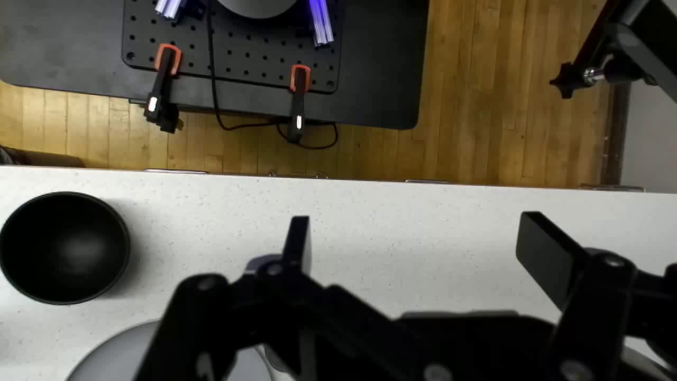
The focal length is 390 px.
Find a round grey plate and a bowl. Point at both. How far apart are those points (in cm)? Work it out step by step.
Round grey plate: at (111, 363), depth ≈ 48.4 cm
Bowl: at (64, 234), depth ≈ 45.3 cm
Offset in the image plane ≈ 16.9 cm
Depth offset = 48.4 - 45.3 = 3.1 cm
Total distance = √(offset in the image plane² + depth offset²) = √(16.9² + 3.1²) = 17.2 cm
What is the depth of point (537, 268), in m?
0.143
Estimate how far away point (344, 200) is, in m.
0.552
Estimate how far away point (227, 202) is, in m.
0.510
